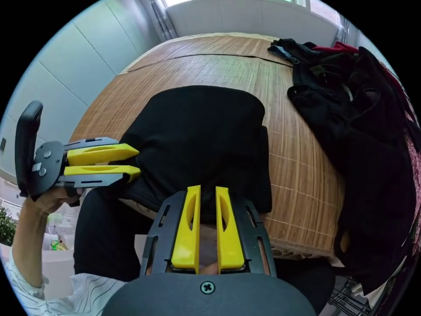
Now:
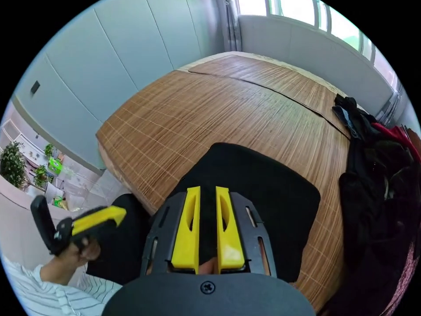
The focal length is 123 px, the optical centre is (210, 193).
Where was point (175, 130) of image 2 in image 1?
[120, 117]
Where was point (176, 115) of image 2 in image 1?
[121, 106]
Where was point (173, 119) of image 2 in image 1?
[118, 111]
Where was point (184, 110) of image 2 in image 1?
[126, 100]
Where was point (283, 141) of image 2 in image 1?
[215, 83]
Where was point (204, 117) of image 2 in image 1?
[143, 97]
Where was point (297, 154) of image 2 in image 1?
[233, 87]
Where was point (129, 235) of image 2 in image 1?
[101, 219]
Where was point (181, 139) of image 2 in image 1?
[126, 120]
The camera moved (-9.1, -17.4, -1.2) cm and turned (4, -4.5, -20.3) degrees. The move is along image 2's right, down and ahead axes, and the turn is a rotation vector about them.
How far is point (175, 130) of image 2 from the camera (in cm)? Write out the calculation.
Match in image 1: (120, 117)
Lens distortion: too large to triangulate
Depth by eye ~ 50.8 cm
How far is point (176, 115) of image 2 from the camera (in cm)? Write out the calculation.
Match in image 1: (121, 106)
Lens distortion: too large to triangulate
Depth by eye ~ 54.8 cm
